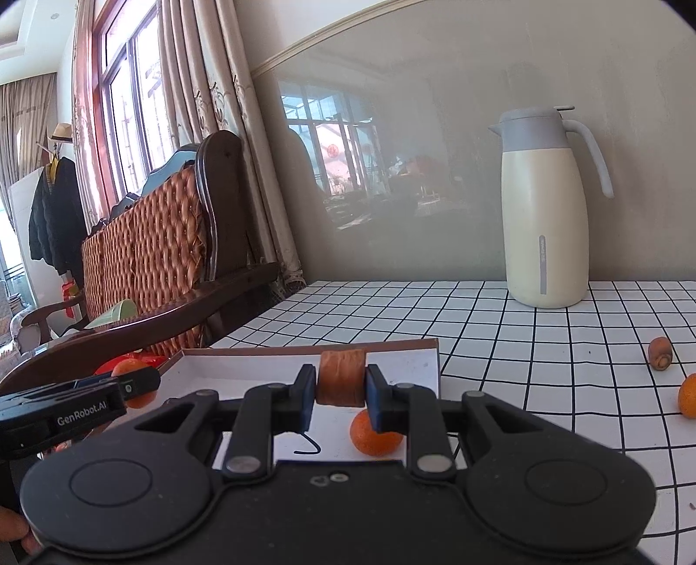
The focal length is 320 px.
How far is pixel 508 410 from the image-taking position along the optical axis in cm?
7.6

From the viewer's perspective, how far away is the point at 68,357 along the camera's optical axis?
1.169ft

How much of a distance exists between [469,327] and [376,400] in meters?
0.34

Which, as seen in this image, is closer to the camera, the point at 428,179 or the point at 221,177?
the point at 428,179

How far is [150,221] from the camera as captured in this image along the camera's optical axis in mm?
815

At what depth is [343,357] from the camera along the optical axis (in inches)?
5.15

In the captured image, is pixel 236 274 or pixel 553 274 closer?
pixel 553 274

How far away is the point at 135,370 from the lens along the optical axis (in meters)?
0.20

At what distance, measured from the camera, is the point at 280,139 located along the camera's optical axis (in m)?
0.70

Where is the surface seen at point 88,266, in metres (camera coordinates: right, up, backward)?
(-1.426, 0.164, -1.431)

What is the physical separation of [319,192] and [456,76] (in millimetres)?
385

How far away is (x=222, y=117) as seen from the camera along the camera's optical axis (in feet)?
2.25

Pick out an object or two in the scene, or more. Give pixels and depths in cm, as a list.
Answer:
- brown date (341, 377): 12.4 cm
- cream jug (543, 208): 34.4 cm

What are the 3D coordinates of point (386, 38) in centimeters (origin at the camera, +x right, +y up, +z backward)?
(8.7, 49.1, -47.3)

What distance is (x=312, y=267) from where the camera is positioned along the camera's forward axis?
0.79 m

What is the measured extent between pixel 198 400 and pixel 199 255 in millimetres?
654

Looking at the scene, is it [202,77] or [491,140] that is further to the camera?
[202,77]

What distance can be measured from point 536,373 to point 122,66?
7.396 feet
